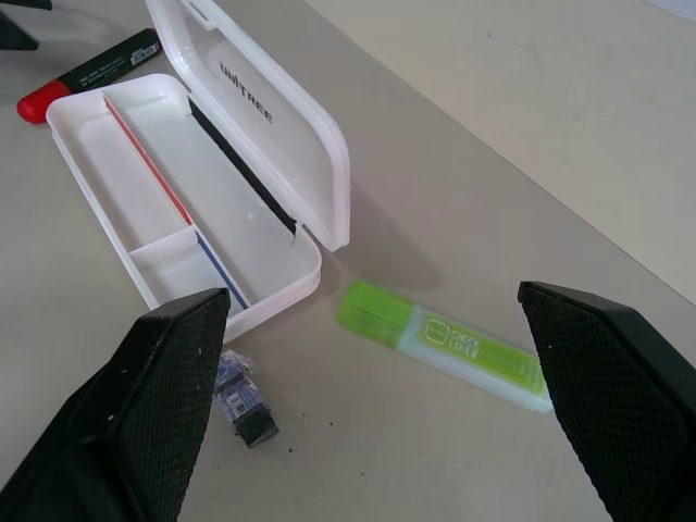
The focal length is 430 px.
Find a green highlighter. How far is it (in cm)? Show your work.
Pixel: (389, 320)
Edges: (440, 369), (460, 324)
Apparent size = sqrt((460 - 440)**2 + (369 - 324)**2) = 49 px
Actual size ~ 2.3 cm
Depth = focal length * actual size / apparent size = 430 * 2.3 / 49 = 20.2 cm
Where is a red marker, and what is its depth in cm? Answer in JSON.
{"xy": [134, 51], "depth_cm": 29.9}
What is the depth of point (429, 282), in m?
0.232
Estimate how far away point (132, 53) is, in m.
0.298
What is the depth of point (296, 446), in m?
0.175
